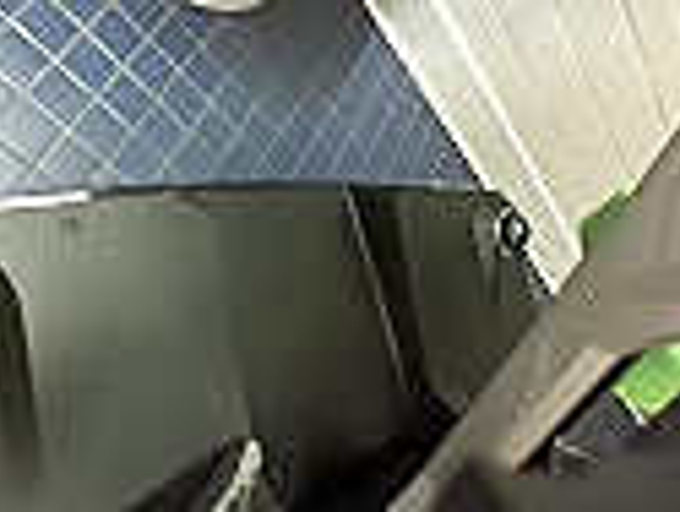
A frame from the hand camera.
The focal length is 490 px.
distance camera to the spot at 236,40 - 65.5 centimetres
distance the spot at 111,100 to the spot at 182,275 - 34.6 centimetres
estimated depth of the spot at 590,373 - 19.6 centimetres
